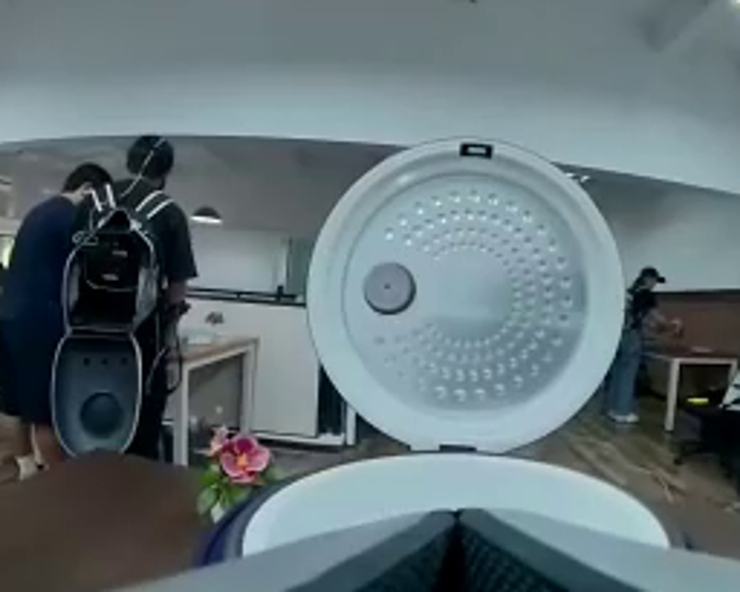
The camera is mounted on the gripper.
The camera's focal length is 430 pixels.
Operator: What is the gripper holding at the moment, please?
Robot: Nothing visible
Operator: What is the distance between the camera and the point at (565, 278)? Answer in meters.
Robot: Approx. 0.35 meters.
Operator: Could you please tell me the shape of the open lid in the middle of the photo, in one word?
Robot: Round
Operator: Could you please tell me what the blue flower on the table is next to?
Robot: The flower is actually pink, and it is next to the open appliance with the white rim.
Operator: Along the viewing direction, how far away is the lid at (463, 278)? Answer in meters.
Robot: Approx. 0.36 meters.
